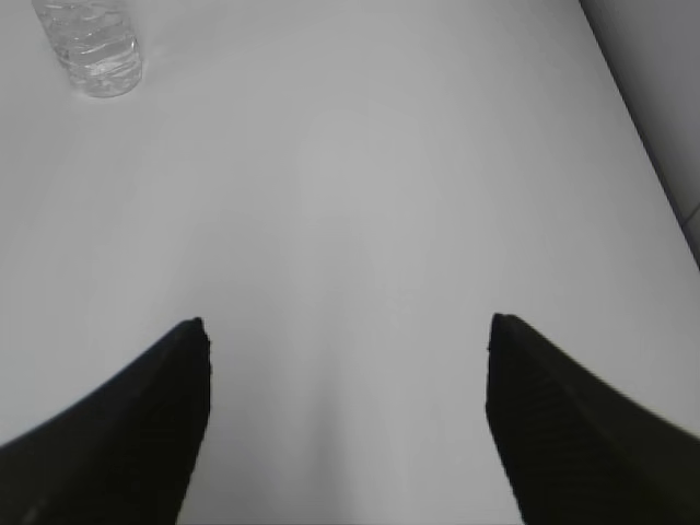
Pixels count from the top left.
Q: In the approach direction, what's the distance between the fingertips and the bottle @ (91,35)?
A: ~0.391 meters
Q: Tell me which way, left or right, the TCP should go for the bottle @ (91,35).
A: left
